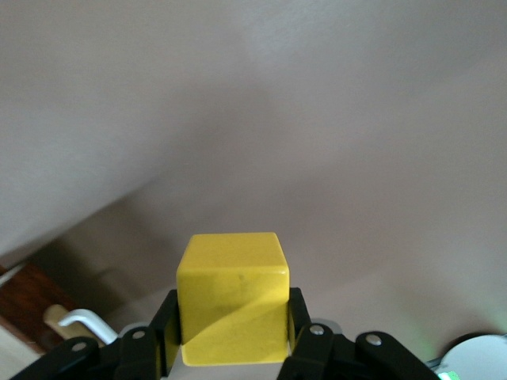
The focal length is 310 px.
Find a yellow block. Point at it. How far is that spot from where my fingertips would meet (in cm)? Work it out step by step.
Where the fingertips would meet: pixel (235, 302), depth: about 16.4 cm
Yellow block: pixel (233, 275), depth: about 13.4 cm
Forward = object depth - fingertip depth = 13.4 - 16.4 = -3.0 cm
Right of the fingertips: about 0.1 cm
Down from the fingertips: about -2.3 cm
Total distance = sqrt(forward^2 + right^2 + down^2) = sqrt((-3.0)^2 + 0.1^2 + (-2.3)^2) = 3.8 cm
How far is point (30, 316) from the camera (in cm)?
34.7
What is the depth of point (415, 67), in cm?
39.8
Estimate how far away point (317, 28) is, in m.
0.377
